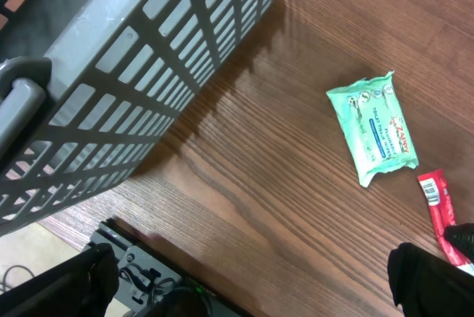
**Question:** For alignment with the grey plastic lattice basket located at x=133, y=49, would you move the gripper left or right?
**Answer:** left

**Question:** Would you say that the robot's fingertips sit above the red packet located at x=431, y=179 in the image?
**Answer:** nope

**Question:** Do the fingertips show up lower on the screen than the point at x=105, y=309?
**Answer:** nope

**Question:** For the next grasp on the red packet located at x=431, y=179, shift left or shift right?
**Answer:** right

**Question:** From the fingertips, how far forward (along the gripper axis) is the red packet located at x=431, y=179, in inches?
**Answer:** 9.4

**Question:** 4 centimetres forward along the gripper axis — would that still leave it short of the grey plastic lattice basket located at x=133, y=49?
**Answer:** yep

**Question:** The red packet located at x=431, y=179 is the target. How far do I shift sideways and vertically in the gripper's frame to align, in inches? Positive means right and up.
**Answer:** (8.6, -4.4)

